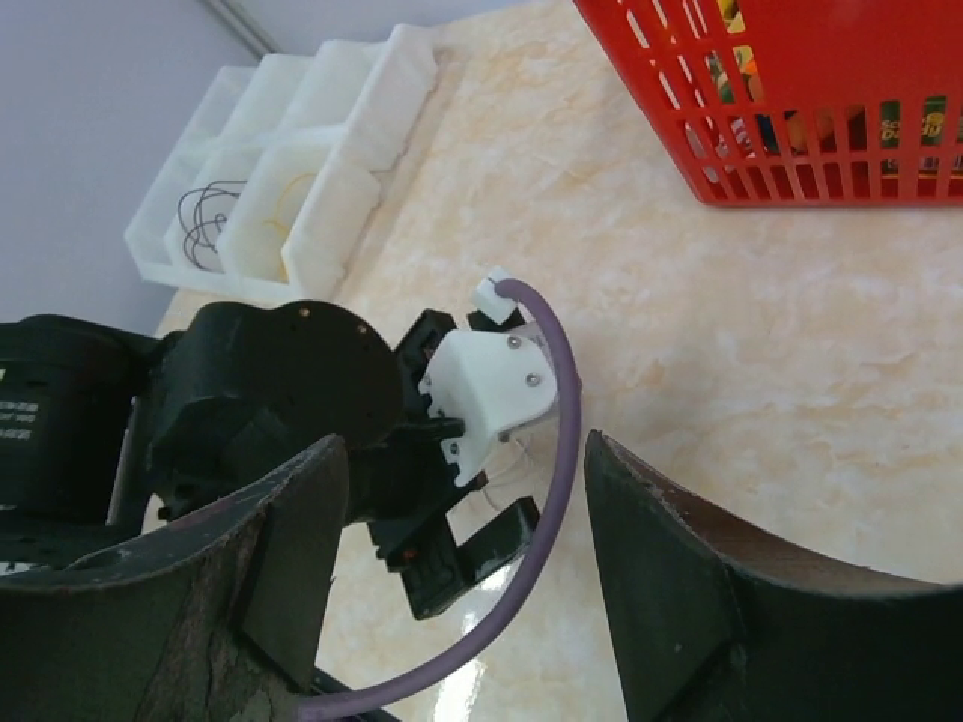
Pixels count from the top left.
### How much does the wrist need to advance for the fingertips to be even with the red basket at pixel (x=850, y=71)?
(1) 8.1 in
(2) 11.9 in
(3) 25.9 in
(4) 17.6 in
(1)

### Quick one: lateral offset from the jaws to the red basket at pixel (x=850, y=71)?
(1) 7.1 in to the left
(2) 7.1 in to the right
(2)

